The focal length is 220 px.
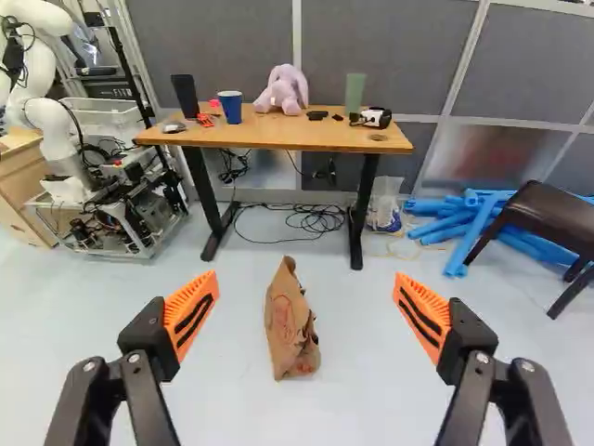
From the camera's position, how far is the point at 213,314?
1.067 m

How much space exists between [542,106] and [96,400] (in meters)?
1.988

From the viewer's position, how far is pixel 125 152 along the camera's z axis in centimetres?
120.2

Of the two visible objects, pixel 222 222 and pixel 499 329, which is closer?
pixel 499 329

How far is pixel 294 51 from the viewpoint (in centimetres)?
113.3

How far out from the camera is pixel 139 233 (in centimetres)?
120.7

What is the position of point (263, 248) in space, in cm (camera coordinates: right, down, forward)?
(-26.2, 10.5, 138.8)

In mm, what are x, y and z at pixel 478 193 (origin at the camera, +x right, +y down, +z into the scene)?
(1174, -258, 1494)

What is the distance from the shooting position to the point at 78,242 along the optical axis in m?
1.245

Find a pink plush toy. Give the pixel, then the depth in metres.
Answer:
[283,90], 1.071 metres

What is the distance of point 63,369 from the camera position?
884 millimetres

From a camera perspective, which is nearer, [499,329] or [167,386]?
[167,386]

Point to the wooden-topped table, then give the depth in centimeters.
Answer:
(278, 138), 87.1 centimeters

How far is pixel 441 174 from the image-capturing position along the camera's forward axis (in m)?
1.517

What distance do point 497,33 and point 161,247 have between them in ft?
7.078

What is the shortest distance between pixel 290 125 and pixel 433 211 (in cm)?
118.8

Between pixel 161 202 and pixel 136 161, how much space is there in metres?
0.305

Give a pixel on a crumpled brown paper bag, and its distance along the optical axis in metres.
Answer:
(290, 326), 0.808 metres

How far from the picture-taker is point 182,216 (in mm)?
1579
